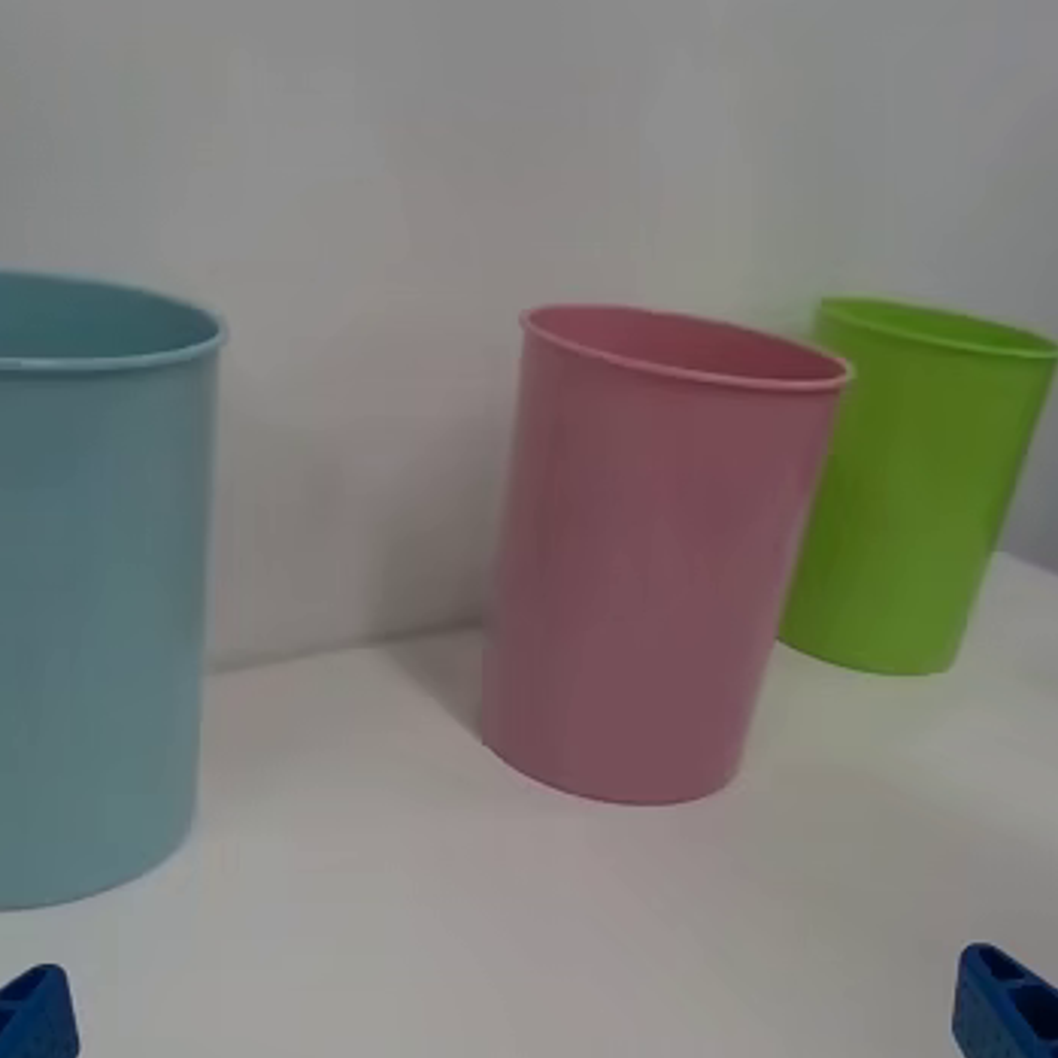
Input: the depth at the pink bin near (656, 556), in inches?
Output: 20.1 inches
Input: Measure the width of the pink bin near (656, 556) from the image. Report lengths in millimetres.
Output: 133 millimetres
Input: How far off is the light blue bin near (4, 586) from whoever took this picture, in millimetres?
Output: 389 millimetres
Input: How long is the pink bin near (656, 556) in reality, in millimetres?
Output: 259 millimetres
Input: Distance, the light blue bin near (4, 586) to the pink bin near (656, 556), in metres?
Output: 0.258 metres
